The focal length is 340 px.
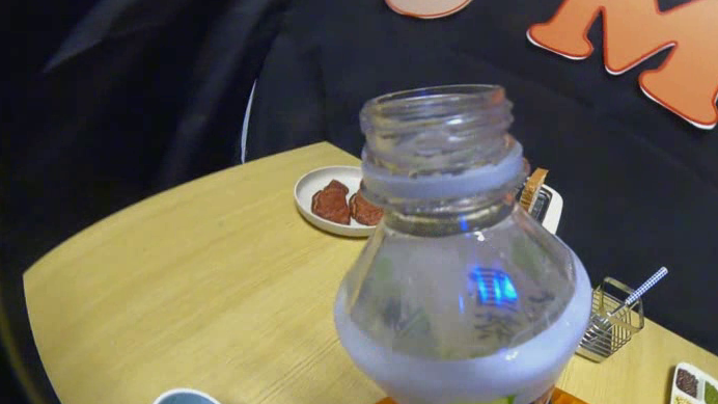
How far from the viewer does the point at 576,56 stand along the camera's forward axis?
431 millimetres

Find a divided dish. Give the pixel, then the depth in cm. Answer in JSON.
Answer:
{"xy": [699, 401], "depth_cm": 20.4}

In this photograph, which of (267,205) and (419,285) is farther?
(267,205)

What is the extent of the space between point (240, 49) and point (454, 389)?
1.047 metres

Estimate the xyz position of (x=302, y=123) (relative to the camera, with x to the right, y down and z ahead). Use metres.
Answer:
(-0.181, -0.265, 0.987)

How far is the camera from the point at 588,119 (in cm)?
44.6

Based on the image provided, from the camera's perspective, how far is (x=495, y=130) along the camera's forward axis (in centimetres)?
6.2

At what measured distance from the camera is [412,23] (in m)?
0.647

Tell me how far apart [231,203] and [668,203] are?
74.8 centimetres

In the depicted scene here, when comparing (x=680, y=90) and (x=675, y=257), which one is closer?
(x=680, y=90)

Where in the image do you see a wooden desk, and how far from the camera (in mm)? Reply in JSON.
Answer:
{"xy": [226, 280], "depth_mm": 431}

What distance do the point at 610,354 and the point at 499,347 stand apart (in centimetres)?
42.0

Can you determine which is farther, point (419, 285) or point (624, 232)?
point (624, 232)

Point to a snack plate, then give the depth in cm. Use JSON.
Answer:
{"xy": [330, 199], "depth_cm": 58.9}

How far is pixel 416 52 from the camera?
0.660 m

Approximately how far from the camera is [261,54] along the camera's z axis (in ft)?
3.081

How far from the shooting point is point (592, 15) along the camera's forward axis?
0.386 meters

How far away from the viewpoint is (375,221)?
55.1 cm

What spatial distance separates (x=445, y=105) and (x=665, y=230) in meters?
0.568

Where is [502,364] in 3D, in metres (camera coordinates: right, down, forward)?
(0.027, 0.037, 0.056)

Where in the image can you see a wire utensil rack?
(610, 332)
